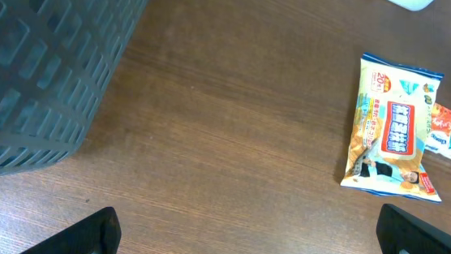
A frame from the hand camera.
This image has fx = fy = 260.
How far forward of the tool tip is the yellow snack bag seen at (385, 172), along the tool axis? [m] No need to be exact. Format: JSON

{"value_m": 0.24}

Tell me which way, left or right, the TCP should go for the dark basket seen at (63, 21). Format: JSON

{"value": "left"}

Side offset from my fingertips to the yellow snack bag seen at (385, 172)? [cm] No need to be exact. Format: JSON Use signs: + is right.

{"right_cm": 20}

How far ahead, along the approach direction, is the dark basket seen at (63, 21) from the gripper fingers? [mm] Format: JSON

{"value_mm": 129}

